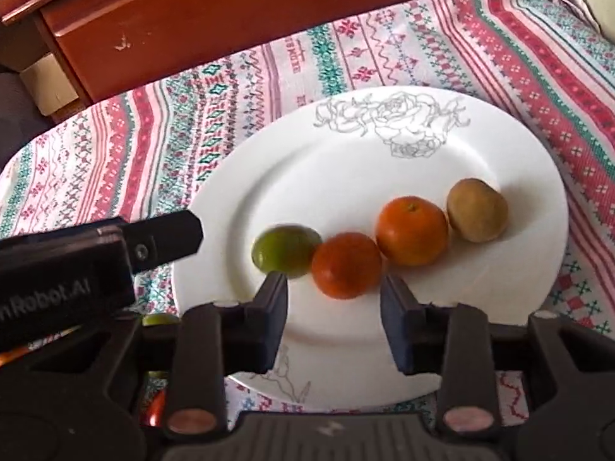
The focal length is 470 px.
<question>open gripper how much for the brown kiwi-like fruit at pixel (478,211), in millimeters? A rough figure will do.</question>
<answer>~31 mm</answer>
<question>Compute the depth of the green fruit at pixel (285,248) in camera coordinates. Measure in millimeters. A rough figure will do.</question>
<answer>~214 mm</answer>
